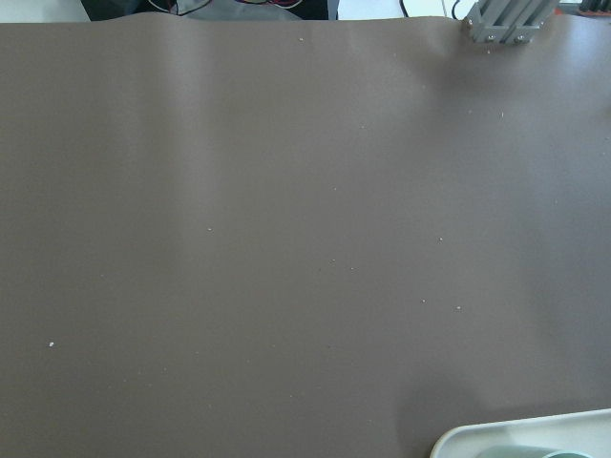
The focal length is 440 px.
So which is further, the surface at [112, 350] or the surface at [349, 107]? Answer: the surface at [349, 107]
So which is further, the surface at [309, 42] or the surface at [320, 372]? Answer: the surface at [309, 42]
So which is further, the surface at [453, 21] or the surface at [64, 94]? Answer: the surface at [453, 21]
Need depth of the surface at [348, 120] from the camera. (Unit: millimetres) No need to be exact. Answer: 421 millimeters
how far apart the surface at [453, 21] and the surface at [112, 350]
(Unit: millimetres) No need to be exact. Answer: 453 millimeters
